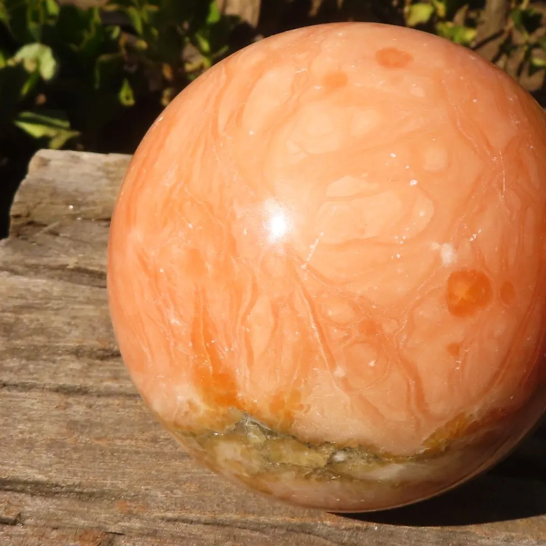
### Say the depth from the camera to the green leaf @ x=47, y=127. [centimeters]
about 42.6 centimeters

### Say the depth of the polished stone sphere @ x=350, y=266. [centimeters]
about 21.6 centimeters

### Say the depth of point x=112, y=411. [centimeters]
about 29.5 centimeters

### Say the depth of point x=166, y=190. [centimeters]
about 23.2 centimeters

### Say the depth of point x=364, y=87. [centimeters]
about 22.8 centimeters

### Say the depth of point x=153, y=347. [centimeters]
about 23.6 centimeters

